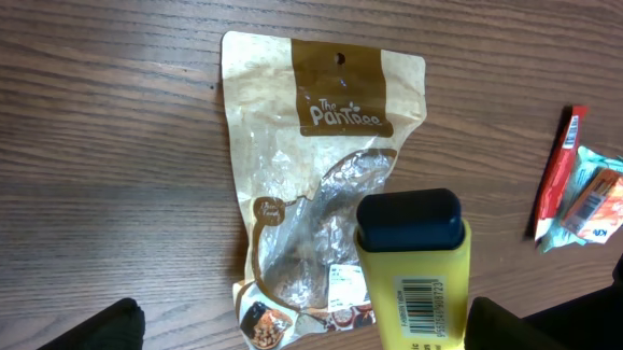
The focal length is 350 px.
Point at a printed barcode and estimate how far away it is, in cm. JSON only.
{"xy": [593, 199], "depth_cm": 35.7}
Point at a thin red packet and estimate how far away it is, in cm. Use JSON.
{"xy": [563, 159], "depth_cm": 36.0}
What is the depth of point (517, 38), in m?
0.295
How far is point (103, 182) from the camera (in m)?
0.205
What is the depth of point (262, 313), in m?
0.260
